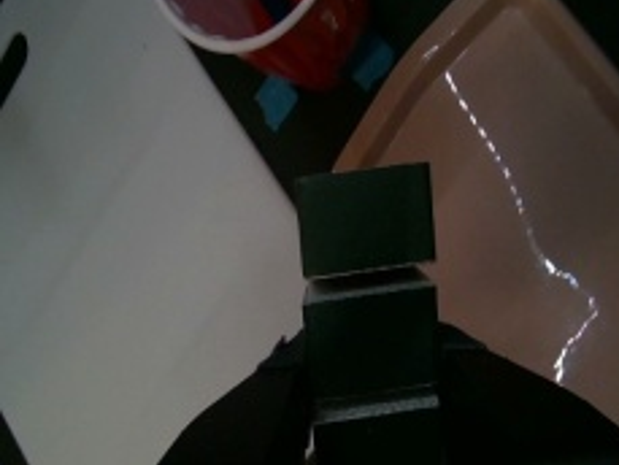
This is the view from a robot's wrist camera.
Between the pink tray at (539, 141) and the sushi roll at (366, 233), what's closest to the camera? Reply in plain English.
That's the sushi roll.

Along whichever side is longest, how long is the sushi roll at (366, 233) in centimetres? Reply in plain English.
Around 3.6 cm long.

